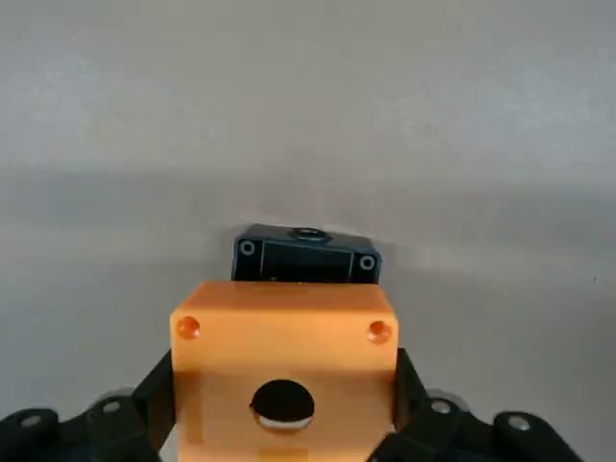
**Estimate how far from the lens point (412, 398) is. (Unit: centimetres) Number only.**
10.7

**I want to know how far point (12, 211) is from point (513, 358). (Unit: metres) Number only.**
0.301

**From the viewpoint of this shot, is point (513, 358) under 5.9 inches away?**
no

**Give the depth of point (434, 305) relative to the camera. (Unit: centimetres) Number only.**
21.5

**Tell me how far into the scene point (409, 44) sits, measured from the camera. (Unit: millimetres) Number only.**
187

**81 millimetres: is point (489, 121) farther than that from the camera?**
yes

